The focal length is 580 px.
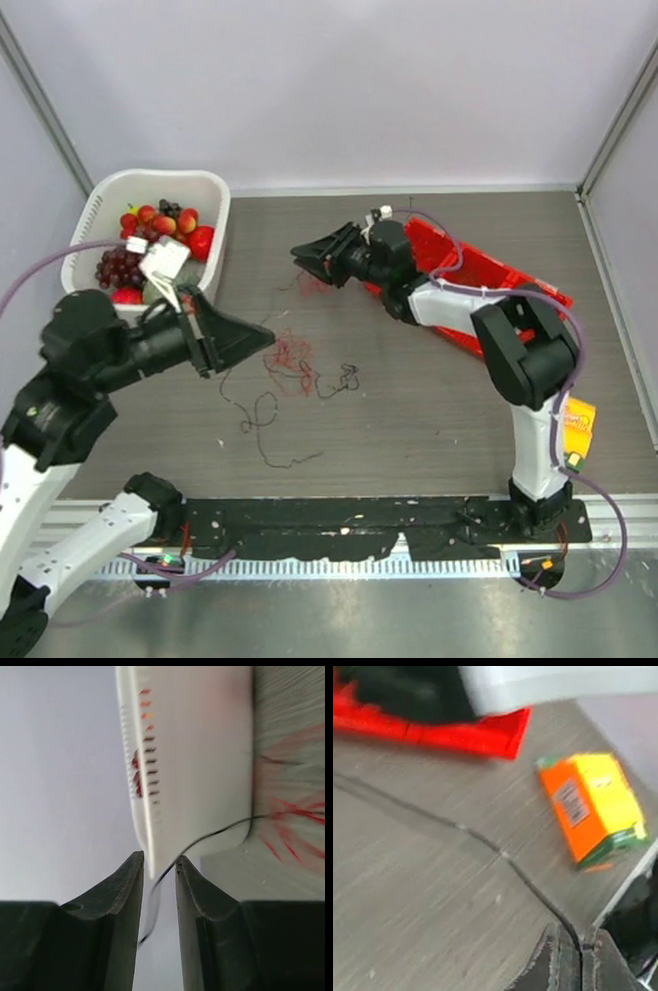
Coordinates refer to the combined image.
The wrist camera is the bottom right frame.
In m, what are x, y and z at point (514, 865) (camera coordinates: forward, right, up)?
(0.654, 0.023, -0.042)

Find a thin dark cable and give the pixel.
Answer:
(440, 818)

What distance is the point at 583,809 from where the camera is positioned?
68.4cm

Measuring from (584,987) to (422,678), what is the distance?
0.312 m

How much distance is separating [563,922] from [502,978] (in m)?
0.104

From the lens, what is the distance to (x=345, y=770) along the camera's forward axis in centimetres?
60.4

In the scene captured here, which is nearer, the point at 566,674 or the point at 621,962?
the point at 621,962

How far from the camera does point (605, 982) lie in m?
0.095

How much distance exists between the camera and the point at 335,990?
0.494 meters

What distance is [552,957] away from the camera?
0.110 meters

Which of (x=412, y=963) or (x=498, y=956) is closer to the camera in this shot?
(x=412, y=963)

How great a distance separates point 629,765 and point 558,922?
12.80 inches

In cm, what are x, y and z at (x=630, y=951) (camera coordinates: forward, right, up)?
(64.6, 15.4, -14.1)

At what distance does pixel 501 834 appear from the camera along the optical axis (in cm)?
66.7

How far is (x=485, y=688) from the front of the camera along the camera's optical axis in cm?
37.8

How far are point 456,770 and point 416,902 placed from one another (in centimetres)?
17.7

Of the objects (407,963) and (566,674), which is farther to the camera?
(407,963)

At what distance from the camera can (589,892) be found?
2.272 feet
